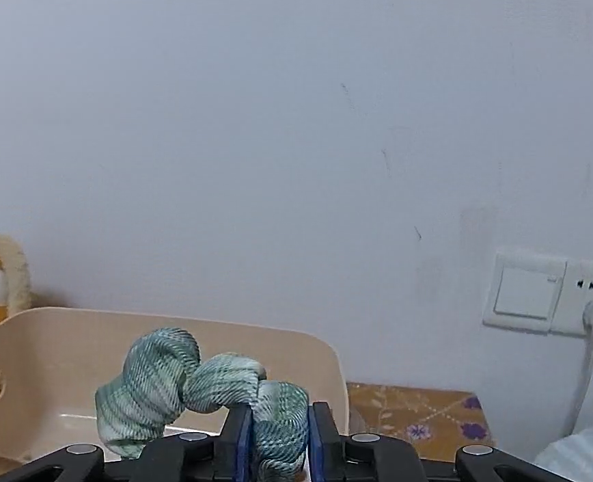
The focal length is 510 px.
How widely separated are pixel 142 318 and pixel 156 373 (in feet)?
0.974

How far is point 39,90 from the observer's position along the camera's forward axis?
1.690 feet

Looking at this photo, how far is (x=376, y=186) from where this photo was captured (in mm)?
520

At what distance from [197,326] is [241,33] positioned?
0.293 meters

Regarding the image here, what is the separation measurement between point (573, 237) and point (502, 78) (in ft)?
0.628

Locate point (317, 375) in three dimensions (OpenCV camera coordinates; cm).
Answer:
(1.8, 11.1, 41.4)

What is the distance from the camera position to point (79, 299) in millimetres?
580

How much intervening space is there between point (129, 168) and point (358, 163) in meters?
0.244

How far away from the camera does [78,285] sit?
57.5 centimetres

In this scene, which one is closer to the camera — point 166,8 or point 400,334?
point 166,8

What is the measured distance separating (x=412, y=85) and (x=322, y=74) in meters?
0.090

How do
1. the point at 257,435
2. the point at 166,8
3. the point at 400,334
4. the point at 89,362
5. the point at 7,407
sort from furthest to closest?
the point at 400,334, the point at 166,8, the point at 89,362, the point at 7,407, the point at 257,435

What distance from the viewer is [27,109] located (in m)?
0.521

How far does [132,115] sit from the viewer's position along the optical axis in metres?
0.517

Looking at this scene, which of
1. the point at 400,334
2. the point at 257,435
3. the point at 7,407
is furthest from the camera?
the point at 400,334

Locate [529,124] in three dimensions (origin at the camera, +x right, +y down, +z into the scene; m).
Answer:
(0.243, -0.127, 0.488)

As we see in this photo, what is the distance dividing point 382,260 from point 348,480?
1.500 ft

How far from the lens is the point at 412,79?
0.488 m

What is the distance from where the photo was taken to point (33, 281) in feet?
1.896

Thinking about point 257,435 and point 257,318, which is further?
point 257,318

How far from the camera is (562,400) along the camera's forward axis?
0.566 m

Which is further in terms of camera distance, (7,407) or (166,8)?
(166,8)

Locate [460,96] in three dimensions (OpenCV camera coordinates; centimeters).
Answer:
(16.6, -14.9, 48.7)
